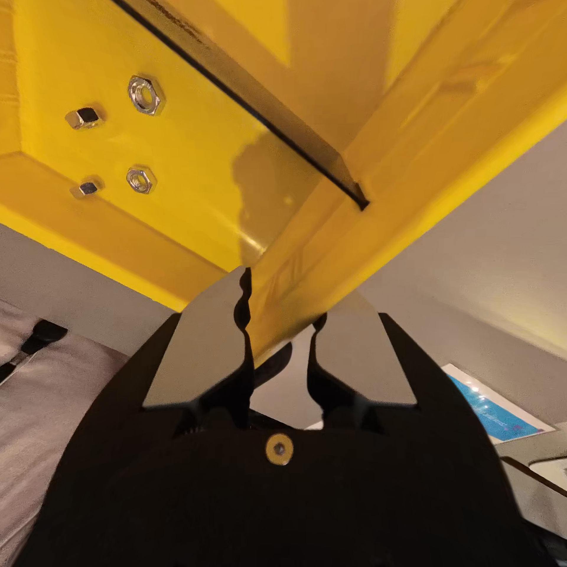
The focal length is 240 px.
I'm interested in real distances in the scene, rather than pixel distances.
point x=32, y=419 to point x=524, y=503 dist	102.3 centimeters
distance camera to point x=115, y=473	5.0 centimeters
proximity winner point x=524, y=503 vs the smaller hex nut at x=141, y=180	The smaller hex nut at x=141, y=180
